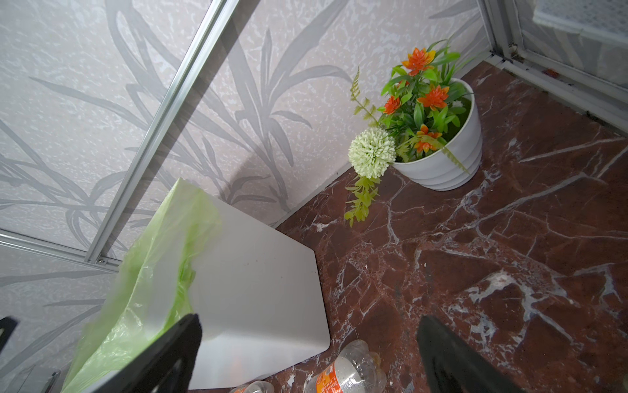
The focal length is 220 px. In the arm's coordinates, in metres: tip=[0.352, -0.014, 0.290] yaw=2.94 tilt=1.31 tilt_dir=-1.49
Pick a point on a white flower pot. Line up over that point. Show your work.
White flower pot: at (432, 171)
Going straight down, the gripper lands at: (486, 372)
Error right in the picture ~ 0.054 m (measured parallel to the ground, though from here the point appears left of the landing spot)
Error up in the picture ~ 0.196 m
Picture right, in the arm's axes = (cos(yaw), sin(yaw)) = (cos(2.94), sin(2.94)) = (-0.980, 0.200)
Picture up, in the arm's axes = (-sin(yaw), cos(yaw)) = (-0.200, -0.980)
Move = error right * picture right + error up * picture up = 0.054 * (-0.980, 0.200) + 0.196 * (-0.200, -0.980) = (-0.092, -0.181) m
Target = tip + move = (0.352, -0.014) + (-0.092, -0.181) = (0.260, -0.195) m
Length of the move = sqrt((-0.092)**2 + (-0.181)**2) = 0.203 m
Lined up before moving (within 0.02 m)? 0.203 >= 0.02, so no
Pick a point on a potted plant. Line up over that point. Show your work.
Potted plant: at (424, 137)
Going straight down, the gripper lands at: (486, 372)
Error right in the picture ~ 0.067 m (measured parallel to the ground, though from here the point appears left of the landing spot)
Error up in the picture ~ 0.195 m
Picture right, in the arm's axes = (cos(yaw), sin(yaw)) = (cos(2.94), sin(2.94)) = (-0.980, 0.200)
Picture up, in the arm's axes = (-sin(yaw), cos(yaw)) = (-0.200, -0.980)
Move = error right * picture right + error up * picture up = 0.067 * (-0.980, 0.200) + 0.195 * (-0.200, -0.980) = (-0.105, -0.178) m
Target = tip + move = (0.352, -0.014) + (-0.105, -0.178) = (0.247, -0.192) m
Length of the move = sqrt((-0.105)**2 + (-0.178)**2) = 0.207 m
Lined up before moving (within 0.02 m)? 0.207 >= 0.02, so no
